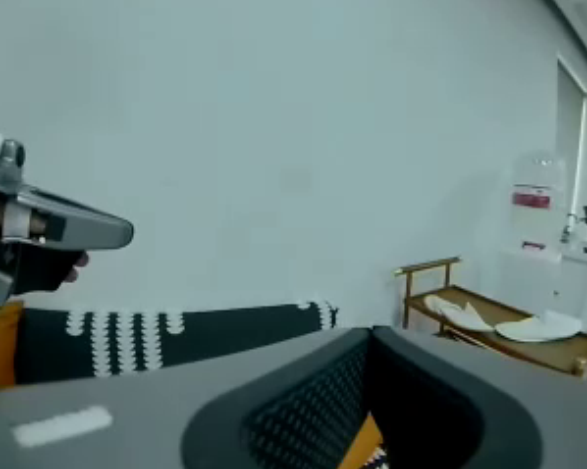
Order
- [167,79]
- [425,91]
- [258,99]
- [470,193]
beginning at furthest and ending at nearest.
[470,193] > [425,91] > [258,99] > [167,79]

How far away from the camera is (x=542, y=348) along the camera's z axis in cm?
63.4

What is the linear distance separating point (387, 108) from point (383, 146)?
14.3 cm

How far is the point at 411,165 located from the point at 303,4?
712mm

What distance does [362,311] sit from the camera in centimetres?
113.1

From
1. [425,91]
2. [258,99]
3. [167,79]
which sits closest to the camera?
[167,79]

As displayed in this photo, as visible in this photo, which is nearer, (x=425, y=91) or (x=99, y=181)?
(x=99, y=181)

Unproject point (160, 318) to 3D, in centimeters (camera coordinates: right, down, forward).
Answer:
(-36.9, 23.3, 82.6)

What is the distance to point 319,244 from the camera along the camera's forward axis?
999 mm

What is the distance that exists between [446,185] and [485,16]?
990mm

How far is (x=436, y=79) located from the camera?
1.04 meters

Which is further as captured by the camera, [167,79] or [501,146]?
[501,146]

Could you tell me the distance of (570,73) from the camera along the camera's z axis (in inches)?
66.73

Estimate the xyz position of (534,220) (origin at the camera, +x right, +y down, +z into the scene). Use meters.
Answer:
(1.083, -0.030, 1.062)

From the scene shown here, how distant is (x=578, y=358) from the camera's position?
514 millimetres

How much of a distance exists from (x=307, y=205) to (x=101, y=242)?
74.7 cm

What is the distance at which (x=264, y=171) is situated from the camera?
88.0 centimetres

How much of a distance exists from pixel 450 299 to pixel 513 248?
0.48 metres

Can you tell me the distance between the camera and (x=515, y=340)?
2.301 ft

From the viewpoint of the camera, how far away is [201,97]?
2.524 ft

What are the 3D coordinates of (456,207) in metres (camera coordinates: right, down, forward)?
(0.750, -0.115, 1.234)

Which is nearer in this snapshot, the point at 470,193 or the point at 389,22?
the point at 389,22

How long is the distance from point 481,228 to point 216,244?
4.216 feet
